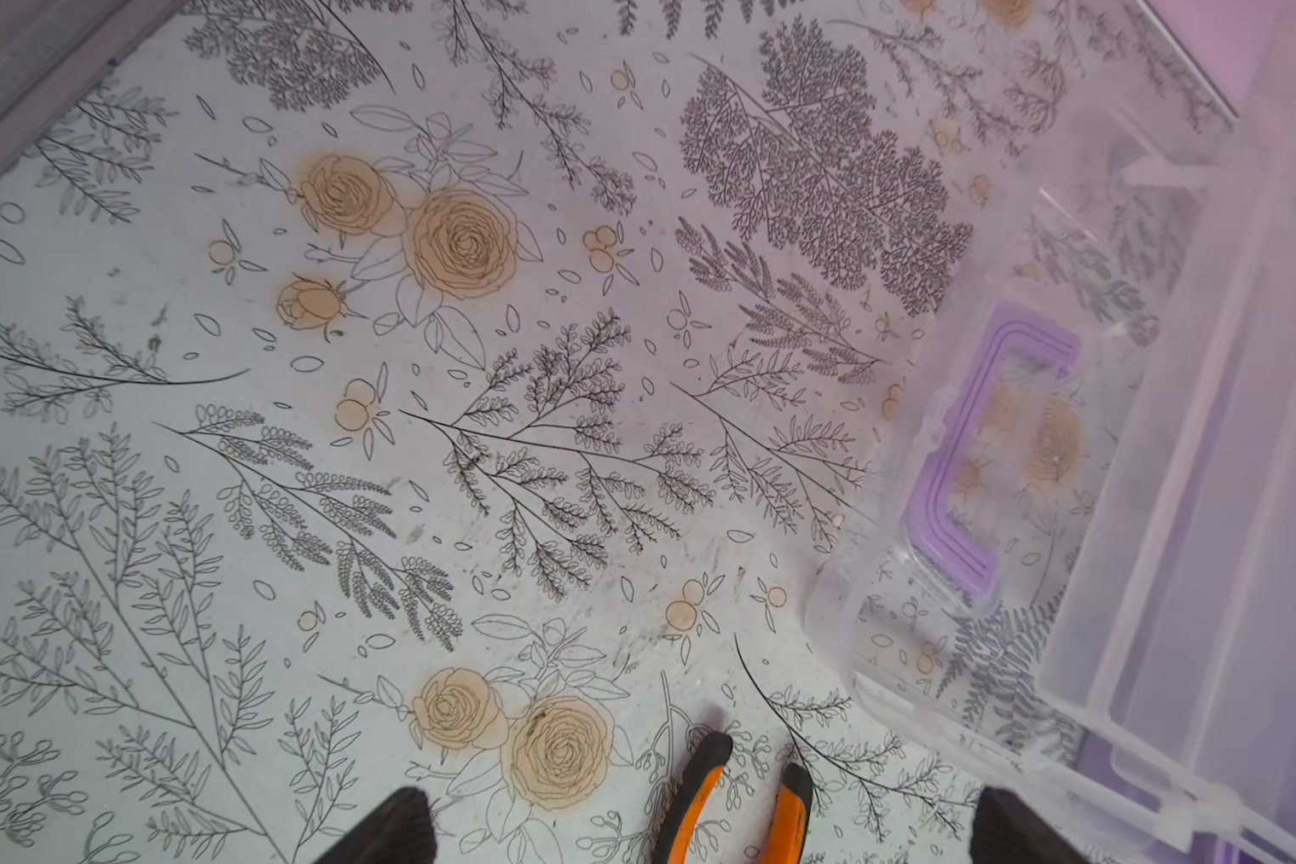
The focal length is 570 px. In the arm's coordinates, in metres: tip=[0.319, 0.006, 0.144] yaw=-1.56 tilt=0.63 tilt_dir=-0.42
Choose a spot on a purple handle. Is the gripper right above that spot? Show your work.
Purple handle: at (945, 459)
Spot straight below the gripper: (597, 670)
Gap right in the picture ≈ 0.161 m
Gap up in the picture ≈ 0.083 m
Picture right, in the arm's axes = (cos(yaw), sin(yaw)) = (cos(-1.56), sin(-1.56)) = (0.011, -1.000)
Picture up, in the arm's axes = (-sin(yaw), cos(yaw)) = (1.000, 0.011)
Move = gap right × picture right + gap up × picture up = 0.161 × (0.011, -1.000) + 0.083 × (1.000, 0.011) = (0.085, -0.160) m
Goal = tip + move = (0.319, 0.006) + (0.085, -0.160) = (0.404, -0.154) m
Distance to move = √(0.085² + (-0.160)²) = 0.181 m
Lined up (within 0.02 m)? 0.181 ≥ 0.02, so no
